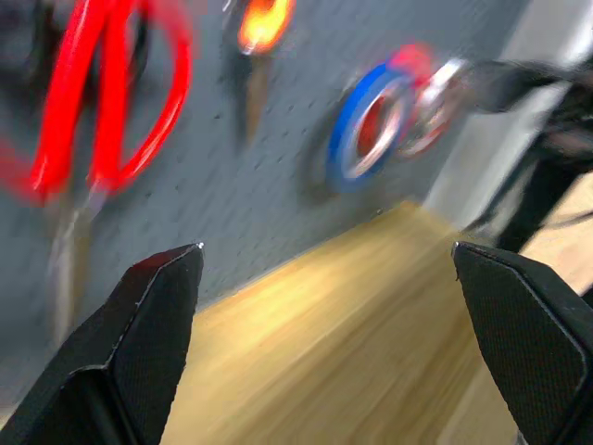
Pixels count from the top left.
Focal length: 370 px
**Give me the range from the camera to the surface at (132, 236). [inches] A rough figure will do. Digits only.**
10

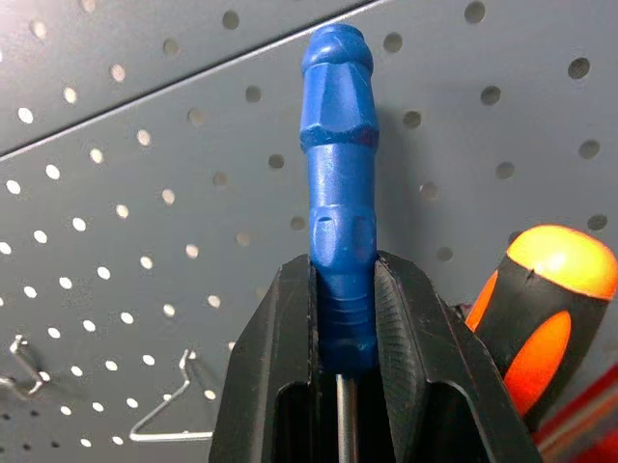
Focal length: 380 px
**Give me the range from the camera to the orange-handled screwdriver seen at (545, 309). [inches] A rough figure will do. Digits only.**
3

